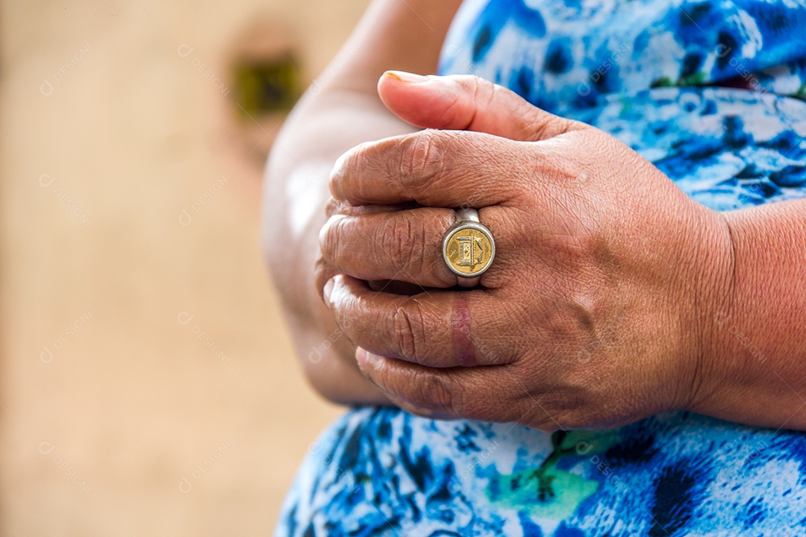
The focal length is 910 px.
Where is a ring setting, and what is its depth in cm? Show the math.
Pixel: (469, 247)
Edges: (466, 209), (470, 286)
Span in pixels = sqrt((470 - 466)^2 + (286 - 209)^2) = 77 px
Physical span: about 2.3 cm
Depth = focal length * physical span / span in pixels = 910 * 2.3 / 77 = 27.2 cm
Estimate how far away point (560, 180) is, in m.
0.274
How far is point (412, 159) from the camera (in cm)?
27.2
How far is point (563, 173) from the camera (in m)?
0.275
